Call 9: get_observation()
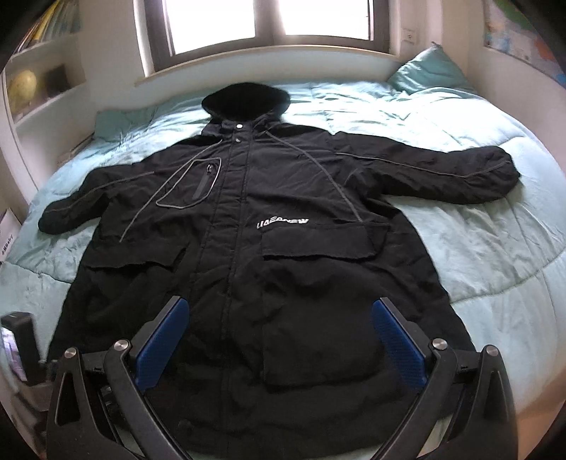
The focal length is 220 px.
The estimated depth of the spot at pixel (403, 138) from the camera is 516mm.
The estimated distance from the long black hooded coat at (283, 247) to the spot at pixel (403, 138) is 526mm.
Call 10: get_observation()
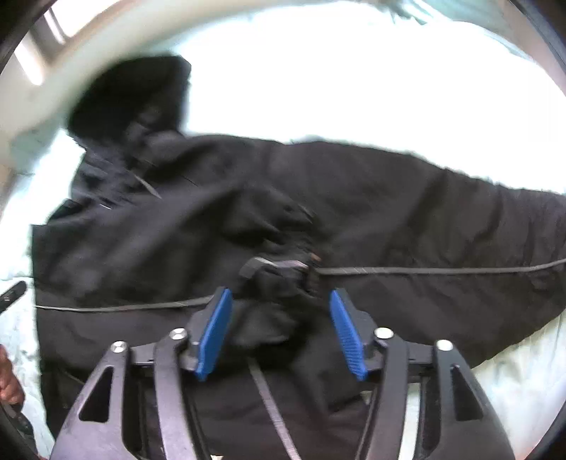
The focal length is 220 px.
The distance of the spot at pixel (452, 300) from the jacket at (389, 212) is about 110mm.
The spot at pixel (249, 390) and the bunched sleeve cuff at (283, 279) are 108mm apart.
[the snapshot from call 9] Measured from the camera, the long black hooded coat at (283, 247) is 261mm away.
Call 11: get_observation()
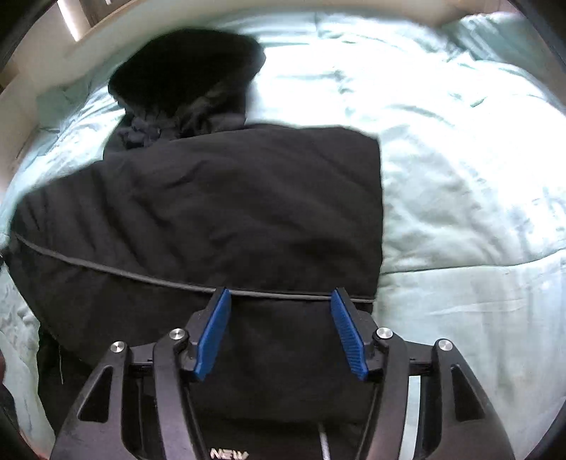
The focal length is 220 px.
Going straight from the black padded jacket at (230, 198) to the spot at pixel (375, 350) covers 153mm.
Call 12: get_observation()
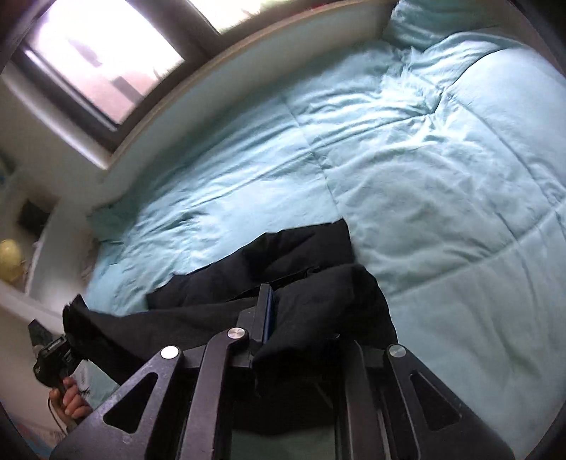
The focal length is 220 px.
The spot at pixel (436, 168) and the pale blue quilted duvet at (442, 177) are 22mm apart.
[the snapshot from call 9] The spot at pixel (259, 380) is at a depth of 161mm.
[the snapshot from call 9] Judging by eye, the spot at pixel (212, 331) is 190mm from the camera.
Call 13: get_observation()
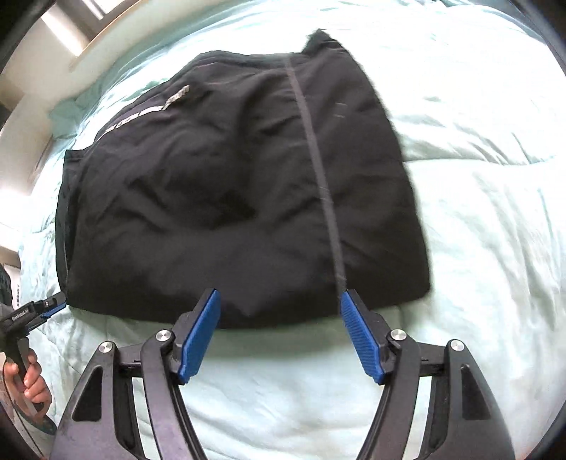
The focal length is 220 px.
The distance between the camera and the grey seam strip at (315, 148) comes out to 167mm.
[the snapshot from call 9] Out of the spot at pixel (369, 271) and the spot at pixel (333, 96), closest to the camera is the spot at pixel (369, 271).
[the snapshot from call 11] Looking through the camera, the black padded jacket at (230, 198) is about 177mm away.
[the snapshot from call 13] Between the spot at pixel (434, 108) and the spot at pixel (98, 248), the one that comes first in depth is the spot at pixel (98, 248).
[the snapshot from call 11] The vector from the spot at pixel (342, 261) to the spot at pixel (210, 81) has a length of 299mm.
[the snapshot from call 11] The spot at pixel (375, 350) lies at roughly 68mm from the camera.
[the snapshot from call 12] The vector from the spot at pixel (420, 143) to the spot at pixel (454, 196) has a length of 131mm.
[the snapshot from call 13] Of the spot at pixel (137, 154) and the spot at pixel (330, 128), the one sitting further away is the spot at pixel (137, 154).
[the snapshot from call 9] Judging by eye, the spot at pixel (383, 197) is 334mm from the camera.
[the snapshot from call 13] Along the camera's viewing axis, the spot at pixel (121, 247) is 171mm out.
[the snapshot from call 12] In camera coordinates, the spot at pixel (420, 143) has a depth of 334mm.
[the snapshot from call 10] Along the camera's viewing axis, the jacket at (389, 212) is 193mm out.
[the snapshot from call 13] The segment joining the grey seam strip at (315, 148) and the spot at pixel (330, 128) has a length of 25mm.
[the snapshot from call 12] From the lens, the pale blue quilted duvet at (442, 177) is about 292mm away.
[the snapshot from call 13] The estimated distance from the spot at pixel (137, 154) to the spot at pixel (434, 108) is 377mm.
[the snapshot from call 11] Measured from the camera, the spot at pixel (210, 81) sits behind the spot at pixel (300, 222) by 77mm.
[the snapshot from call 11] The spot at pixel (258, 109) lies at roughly 287mm from the camera.
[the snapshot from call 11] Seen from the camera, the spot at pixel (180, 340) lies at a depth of 69mm.
